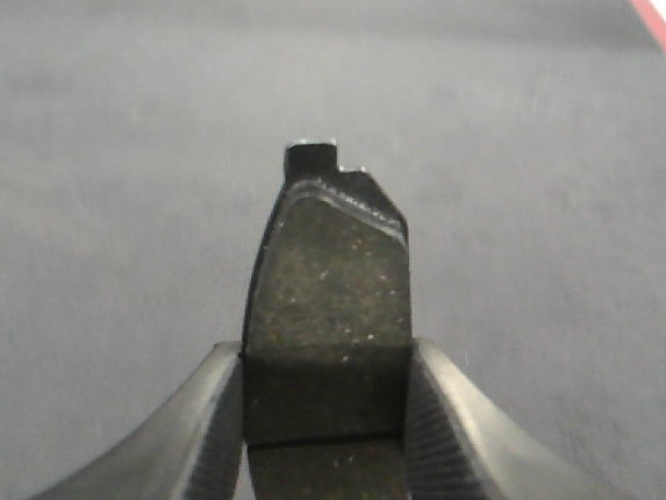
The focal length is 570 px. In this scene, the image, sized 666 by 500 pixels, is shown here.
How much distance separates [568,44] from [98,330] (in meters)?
0.662

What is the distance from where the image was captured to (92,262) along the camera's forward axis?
1.456 feet

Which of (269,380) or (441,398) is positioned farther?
(269,380)

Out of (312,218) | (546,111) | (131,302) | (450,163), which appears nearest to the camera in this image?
(312,218)

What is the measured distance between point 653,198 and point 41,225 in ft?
1.750

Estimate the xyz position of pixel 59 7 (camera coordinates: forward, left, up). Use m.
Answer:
(0.769, 0.369, 0.329)

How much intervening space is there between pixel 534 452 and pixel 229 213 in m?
0.431

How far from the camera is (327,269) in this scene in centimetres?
11.5

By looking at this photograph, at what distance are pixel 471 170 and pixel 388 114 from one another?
0.120 metres

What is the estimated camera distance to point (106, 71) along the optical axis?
65.3 centimetres

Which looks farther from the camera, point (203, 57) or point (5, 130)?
point (203, 57)

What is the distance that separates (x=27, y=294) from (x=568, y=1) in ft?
2.654

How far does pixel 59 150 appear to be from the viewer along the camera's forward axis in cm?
54.4

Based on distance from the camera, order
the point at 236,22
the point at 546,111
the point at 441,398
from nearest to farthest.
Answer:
the point at 441,398 < the point at 546,111 < the point at 236,22

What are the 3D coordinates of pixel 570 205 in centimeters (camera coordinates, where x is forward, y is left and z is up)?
(51.4, -21.1, 4.0)

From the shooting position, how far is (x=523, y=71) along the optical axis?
68.9 centimetres

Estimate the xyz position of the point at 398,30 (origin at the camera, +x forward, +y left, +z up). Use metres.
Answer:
(0.758, -0.086, 0.291)

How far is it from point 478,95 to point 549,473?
24.52 inches

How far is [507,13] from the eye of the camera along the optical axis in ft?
2.647

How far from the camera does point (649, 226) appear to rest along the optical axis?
1.633ft

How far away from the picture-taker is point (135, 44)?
0.701 metres

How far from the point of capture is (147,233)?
468mm

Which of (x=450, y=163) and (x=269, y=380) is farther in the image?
(x=450, y=163)
